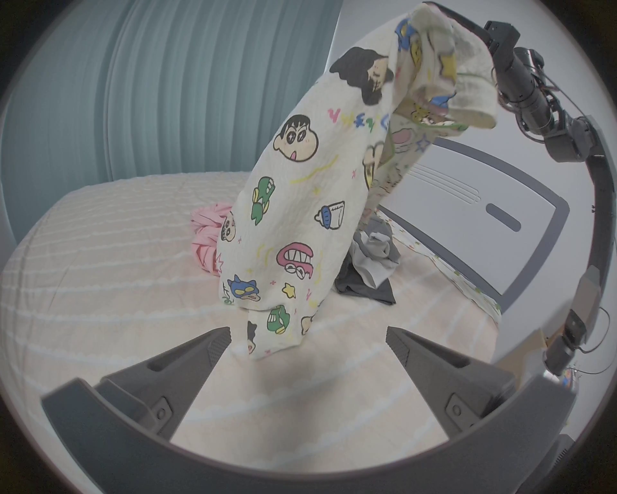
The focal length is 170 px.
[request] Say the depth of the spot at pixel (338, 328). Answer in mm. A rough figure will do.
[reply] 263 mm.
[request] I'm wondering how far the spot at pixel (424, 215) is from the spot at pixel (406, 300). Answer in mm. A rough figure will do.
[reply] 520 mm.
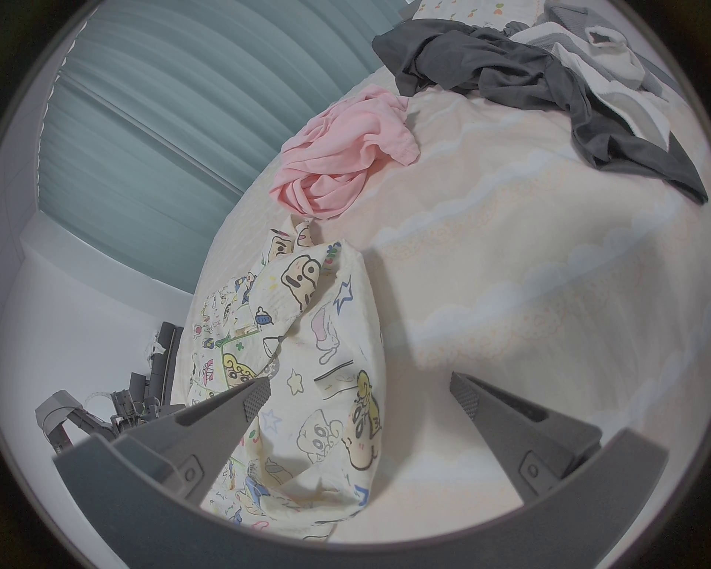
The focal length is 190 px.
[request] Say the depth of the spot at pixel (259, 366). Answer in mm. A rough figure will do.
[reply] 169 mm.
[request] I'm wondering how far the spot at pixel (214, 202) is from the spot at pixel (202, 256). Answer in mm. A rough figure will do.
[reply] 683 mm.
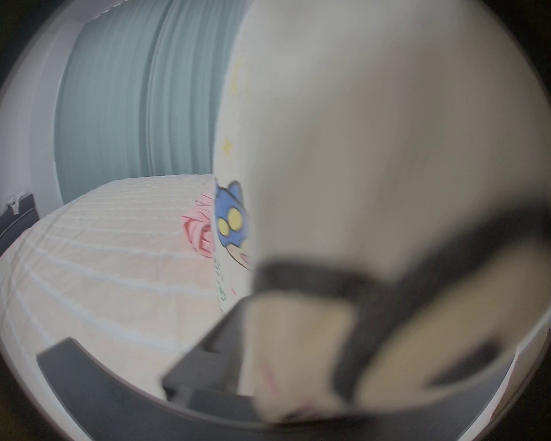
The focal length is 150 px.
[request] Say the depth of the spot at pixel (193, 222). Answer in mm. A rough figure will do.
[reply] 238 mm.
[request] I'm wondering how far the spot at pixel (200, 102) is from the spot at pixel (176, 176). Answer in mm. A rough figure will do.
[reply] 698 mm.
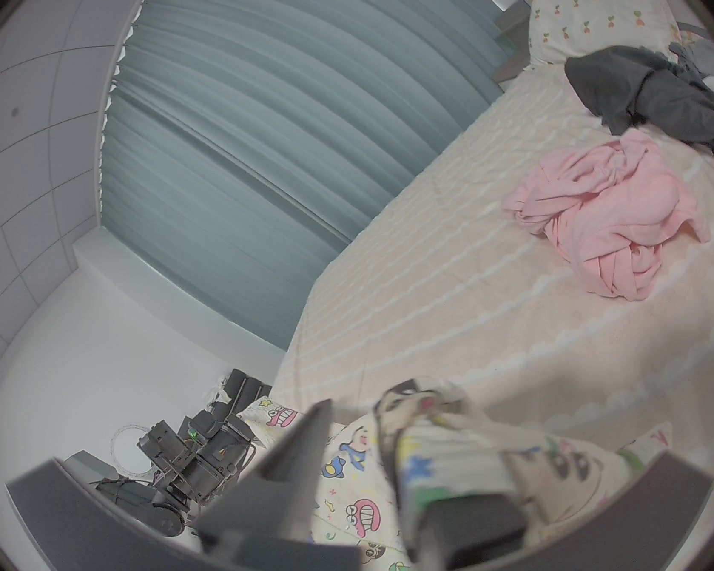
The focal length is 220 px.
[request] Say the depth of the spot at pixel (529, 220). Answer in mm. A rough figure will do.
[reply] 234 mm.
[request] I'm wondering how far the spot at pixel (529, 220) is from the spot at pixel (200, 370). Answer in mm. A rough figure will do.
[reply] 2785 mm.
